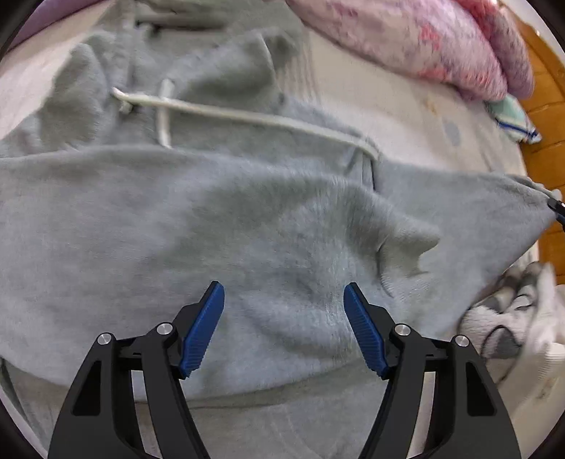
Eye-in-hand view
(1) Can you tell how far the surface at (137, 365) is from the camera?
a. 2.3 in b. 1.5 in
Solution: a
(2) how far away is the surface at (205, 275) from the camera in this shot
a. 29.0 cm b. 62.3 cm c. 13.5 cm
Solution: c
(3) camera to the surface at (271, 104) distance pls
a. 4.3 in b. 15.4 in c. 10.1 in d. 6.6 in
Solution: d
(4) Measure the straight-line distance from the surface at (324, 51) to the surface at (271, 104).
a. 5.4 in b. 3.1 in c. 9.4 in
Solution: a
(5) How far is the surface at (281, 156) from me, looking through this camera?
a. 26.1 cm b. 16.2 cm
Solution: b
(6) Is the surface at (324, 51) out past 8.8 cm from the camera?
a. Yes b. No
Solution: a
